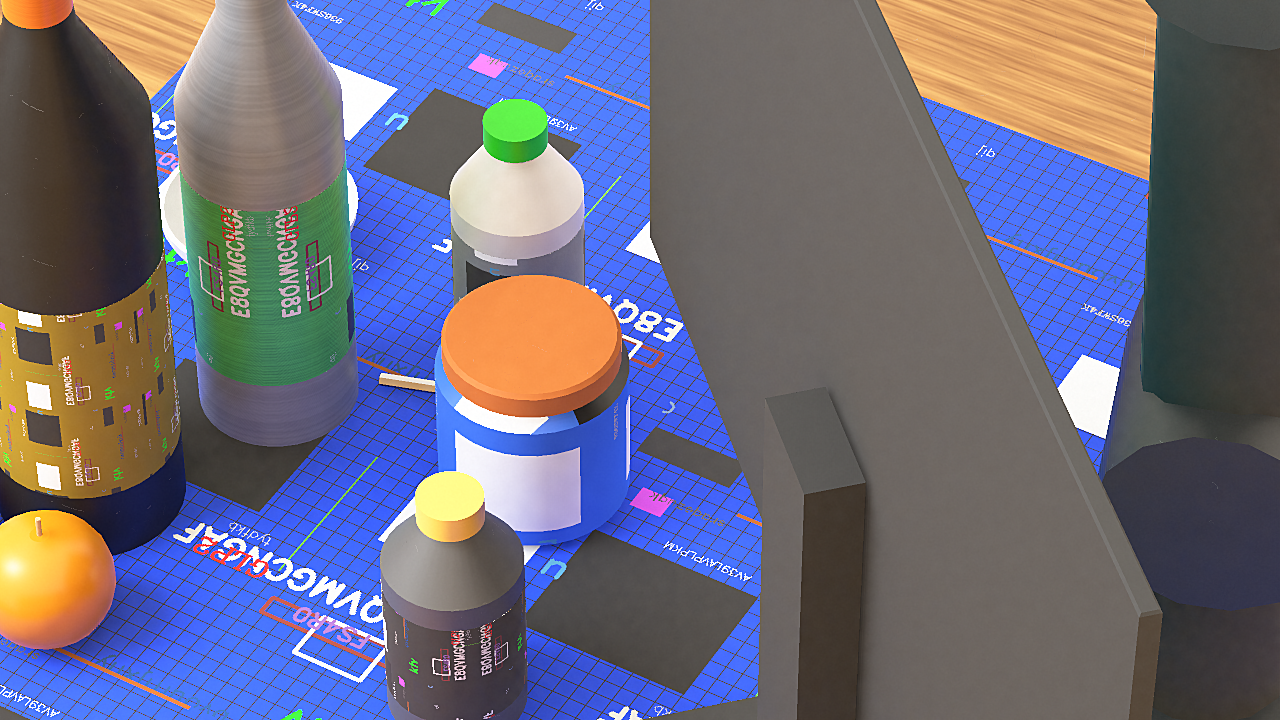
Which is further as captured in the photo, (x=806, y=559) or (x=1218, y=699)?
(x=1218, y=699)

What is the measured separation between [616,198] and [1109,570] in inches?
34.37

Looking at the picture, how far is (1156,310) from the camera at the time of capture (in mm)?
2009

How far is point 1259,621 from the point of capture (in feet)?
6.92

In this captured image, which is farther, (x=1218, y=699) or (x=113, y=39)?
(x=113, y=39)

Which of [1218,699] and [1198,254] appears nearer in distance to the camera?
[1198,254]

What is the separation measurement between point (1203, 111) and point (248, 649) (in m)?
0.56

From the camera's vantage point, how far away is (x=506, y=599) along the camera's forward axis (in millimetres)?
2135

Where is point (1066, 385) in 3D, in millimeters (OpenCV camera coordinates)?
(204, 12, 2350)

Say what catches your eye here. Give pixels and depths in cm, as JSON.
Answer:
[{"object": "jar", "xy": [536, 404], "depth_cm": 220.7}]

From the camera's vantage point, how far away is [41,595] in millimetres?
2188

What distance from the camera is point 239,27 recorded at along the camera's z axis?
2.17 meters

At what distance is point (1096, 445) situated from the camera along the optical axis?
2.32 meters

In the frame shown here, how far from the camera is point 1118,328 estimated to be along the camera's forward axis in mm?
2378

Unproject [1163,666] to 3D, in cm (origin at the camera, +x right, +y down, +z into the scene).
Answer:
(22.7, 13.3, 213.4)

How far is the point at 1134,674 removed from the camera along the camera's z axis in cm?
159.6

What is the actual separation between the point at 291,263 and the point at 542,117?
0.445 feet

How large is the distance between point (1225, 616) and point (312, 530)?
1.449ft
